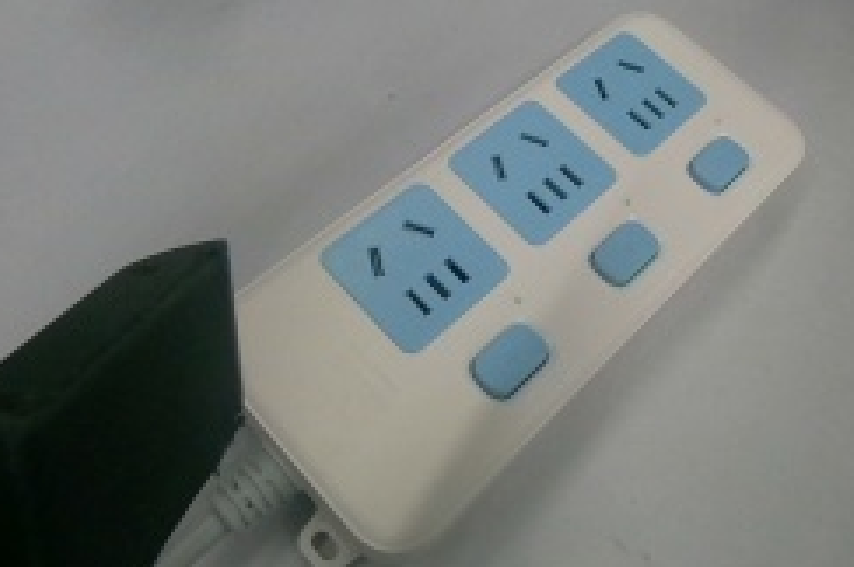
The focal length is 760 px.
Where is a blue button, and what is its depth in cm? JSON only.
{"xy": [519, 355], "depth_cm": 17.7}
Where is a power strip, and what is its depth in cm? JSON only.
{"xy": [432, 327], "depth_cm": 17.9}
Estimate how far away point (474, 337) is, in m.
0.179
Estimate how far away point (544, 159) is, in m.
0.205
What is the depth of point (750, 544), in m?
0.194
